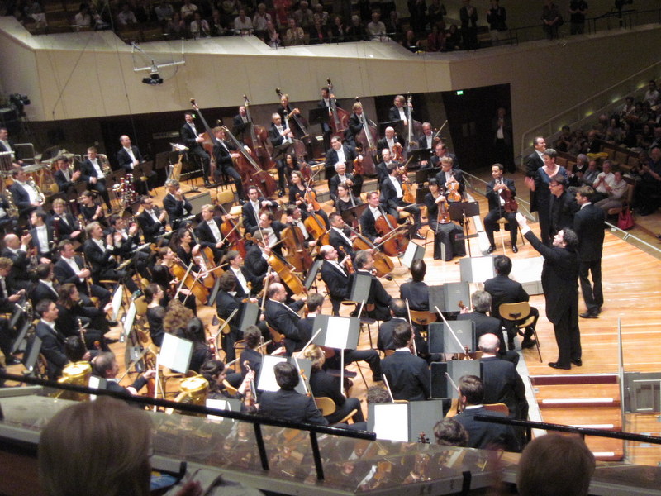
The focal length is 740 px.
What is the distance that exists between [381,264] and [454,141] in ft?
26.5

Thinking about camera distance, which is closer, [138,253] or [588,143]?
[138,253]

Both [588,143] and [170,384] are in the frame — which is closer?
[170,384]

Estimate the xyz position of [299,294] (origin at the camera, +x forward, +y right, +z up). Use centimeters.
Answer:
(880, -37, -56)

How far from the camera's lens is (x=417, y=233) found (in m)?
10.8

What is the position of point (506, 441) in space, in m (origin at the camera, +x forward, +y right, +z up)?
(4.46, 1.06, -1.17)

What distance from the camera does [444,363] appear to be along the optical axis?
5.44m

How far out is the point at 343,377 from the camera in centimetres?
636

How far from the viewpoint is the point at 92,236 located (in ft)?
29.2

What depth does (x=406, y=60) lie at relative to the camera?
14641mm

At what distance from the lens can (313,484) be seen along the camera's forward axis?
3.09 metres

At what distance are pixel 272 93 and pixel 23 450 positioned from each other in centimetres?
1204

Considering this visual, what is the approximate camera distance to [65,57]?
521 inches

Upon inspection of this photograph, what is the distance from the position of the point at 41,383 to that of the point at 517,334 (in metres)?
5.39

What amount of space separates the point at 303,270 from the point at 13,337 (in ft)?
12.2

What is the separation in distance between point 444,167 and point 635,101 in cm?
804

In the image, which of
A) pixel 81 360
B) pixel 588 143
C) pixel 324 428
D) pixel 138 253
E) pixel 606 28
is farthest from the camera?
pixel 606 28

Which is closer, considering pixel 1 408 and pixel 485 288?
pixel 1 408

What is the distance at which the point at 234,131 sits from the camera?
12.3m

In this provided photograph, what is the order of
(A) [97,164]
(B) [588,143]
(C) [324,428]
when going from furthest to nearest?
(B) [588,143], (A) [97,164], (C) [324,428]

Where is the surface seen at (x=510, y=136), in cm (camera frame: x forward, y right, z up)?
(1588, 388, 240)

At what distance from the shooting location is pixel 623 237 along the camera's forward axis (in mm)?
10016

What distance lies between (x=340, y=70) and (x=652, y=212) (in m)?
6.40
